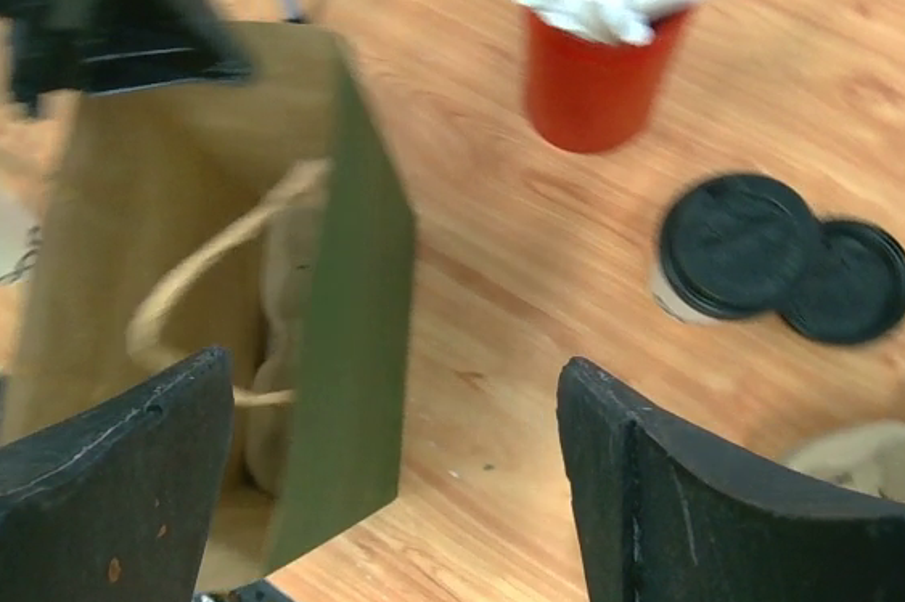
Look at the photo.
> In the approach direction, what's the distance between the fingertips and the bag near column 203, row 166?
0.214m
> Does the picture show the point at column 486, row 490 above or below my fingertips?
below
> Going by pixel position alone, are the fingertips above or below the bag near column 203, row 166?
below
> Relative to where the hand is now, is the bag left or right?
left
